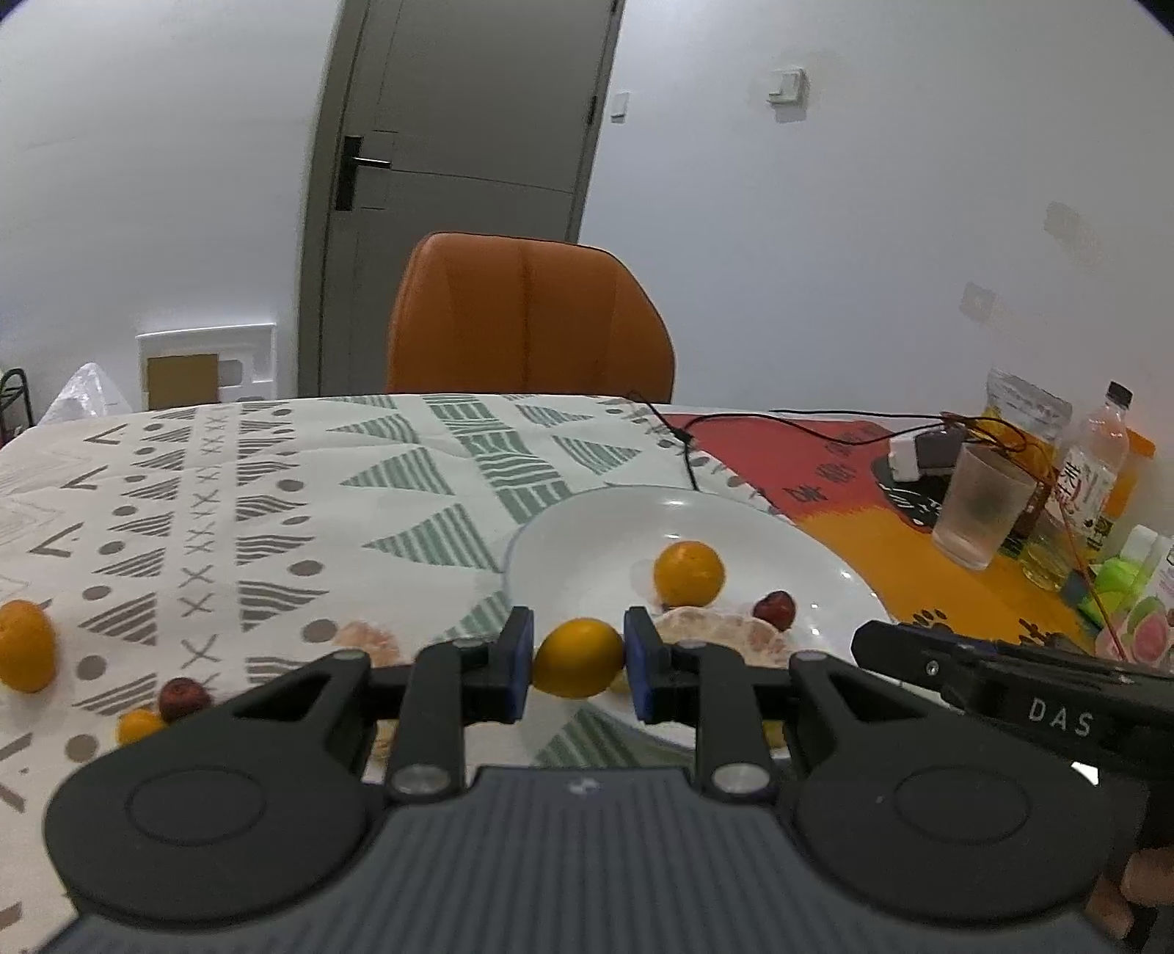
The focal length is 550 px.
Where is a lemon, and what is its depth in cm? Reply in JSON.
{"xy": [580, 657], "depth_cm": 12.7}
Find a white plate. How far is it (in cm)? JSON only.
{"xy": [585, 558], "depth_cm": 30.1}
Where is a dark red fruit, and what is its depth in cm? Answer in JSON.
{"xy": [181, 697], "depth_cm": 16.1}
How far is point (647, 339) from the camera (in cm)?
86.8
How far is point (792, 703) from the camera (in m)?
0.09
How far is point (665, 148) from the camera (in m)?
1.27
